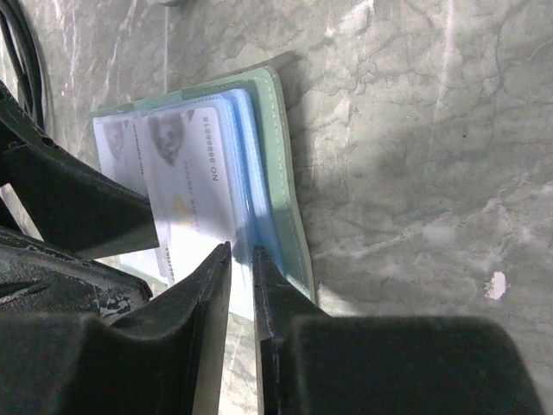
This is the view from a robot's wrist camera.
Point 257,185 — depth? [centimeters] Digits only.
14

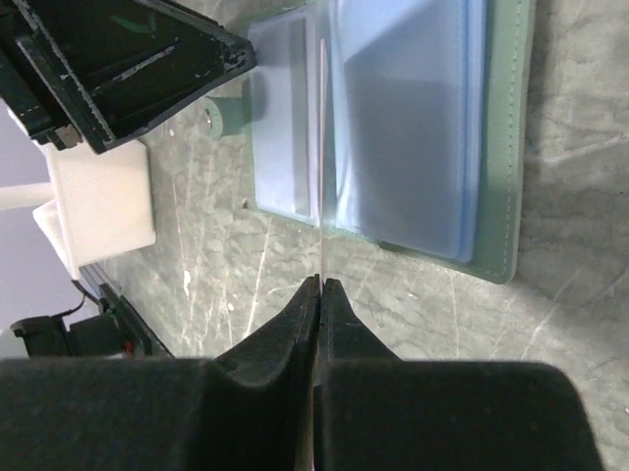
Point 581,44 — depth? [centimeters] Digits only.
11

